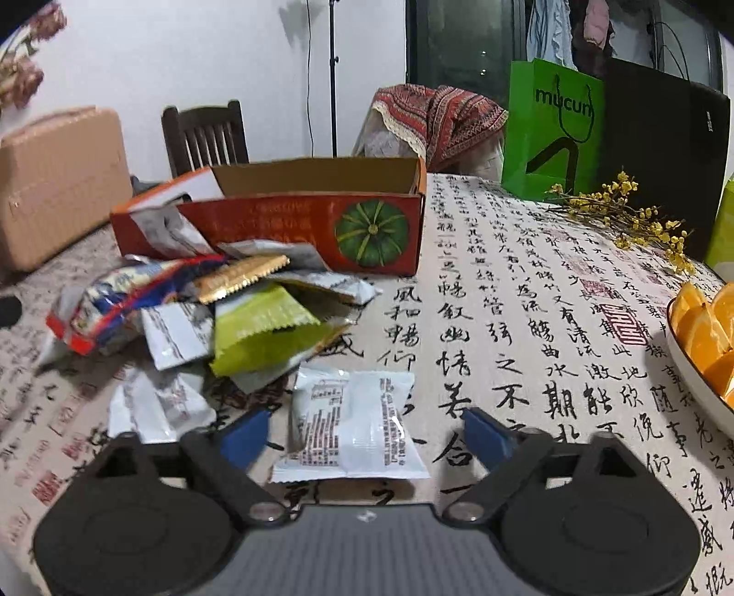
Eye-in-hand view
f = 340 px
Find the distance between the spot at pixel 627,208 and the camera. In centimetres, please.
41.0 centimetres
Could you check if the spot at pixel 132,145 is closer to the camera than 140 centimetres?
yes
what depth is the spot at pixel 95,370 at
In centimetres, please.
18.7 centimetres
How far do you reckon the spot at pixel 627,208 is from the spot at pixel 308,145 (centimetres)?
178.9 centimetres
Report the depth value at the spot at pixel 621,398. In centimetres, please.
16.6 centimetres
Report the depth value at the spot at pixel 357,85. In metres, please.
1.475 metres
